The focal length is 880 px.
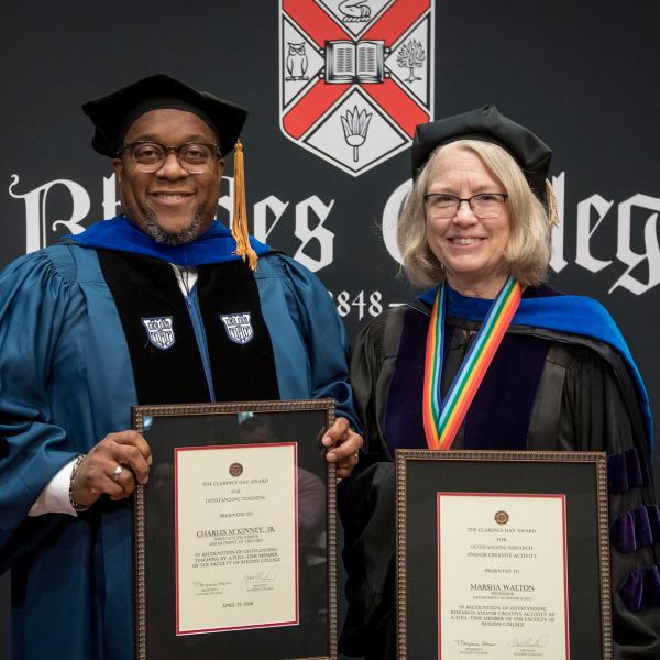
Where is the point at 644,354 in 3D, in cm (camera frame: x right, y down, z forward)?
(120, 9, 336)

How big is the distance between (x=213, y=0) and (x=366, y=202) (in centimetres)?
94

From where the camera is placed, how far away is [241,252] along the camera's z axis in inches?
98.8

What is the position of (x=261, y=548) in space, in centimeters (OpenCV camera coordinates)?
(-15, 48, 194)

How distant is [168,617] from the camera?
1891mm

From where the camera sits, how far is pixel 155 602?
6.18 ft

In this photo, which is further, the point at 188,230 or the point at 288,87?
the point at 288,87

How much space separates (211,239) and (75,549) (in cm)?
91

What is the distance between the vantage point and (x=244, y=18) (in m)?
3.28

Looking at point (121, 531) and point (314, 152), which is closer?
point (121, 531)

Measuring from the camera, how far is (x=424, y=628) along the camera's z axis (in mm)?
1870

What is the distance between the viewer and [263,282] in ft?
8.19

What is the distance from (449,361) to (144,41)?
1.83 meters

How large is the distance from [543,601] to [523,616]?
0.18 ft

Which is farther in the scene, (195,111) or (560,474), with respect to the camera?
(195,111)

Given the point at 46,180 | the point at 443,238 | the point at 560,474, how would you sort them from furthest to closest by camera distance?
the point at 46,180, the point at 443,238, the point at 560,474

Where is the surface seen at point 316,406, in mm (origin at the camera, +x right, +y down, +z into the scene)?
(-31, 172, 1978)

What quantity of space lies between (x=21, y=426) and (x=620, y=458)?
4.68 ft

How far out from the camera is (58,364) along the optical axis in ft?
7.24

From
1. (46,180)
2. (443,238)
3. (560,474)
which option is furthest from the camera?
(46,180)

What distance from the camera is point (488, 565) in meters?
1.85

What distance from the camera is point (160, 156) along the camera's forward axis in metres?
2.37

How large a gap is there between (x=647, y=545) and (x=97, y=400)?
136 cm
